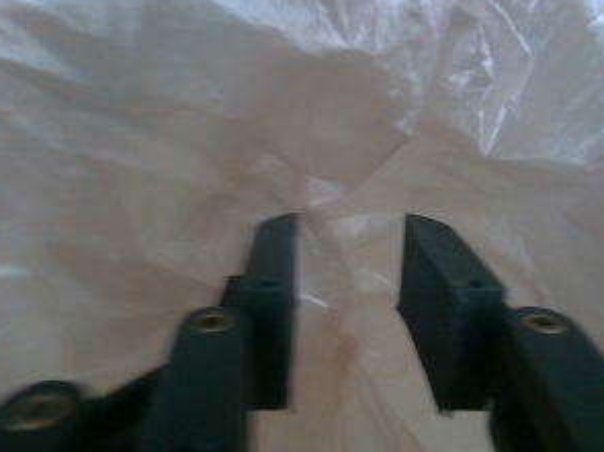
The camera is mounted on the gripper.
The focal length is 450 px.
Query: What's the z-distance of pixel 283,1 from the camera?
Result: about 24 cm
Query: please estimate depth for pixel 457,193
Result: about 24 cm
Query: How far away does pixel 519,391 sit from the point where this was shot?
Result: about 6 cm
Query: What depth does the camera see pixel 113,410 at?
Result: about 6 cm
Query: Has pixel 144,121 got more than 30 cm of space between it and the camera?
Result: nope
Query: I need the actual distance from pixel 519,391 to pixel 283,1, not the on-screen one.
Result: about 23 cm
